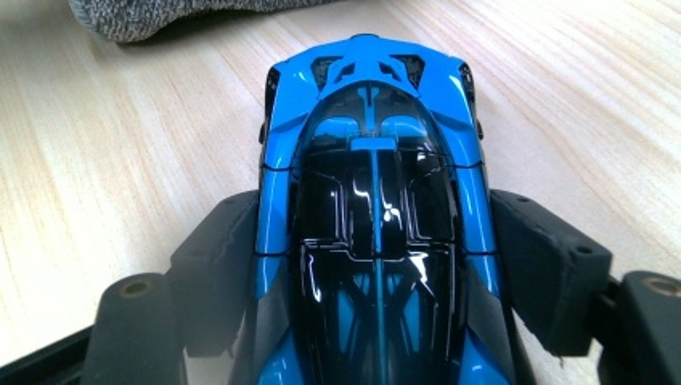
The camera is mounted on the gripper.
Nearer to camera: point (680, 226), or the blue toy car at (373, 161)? The blue toy car at (373, 161).
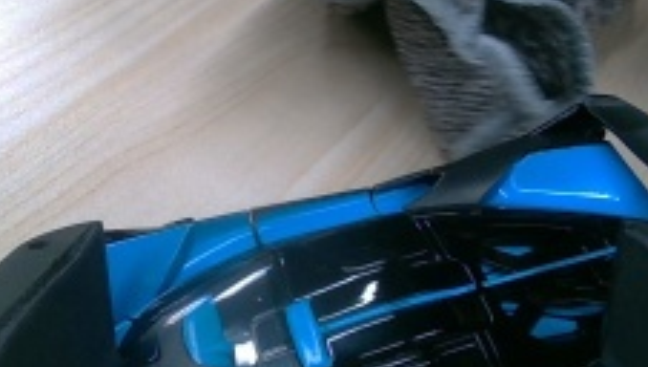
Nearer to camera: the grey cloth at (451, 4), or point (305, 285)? Point (305, 285).
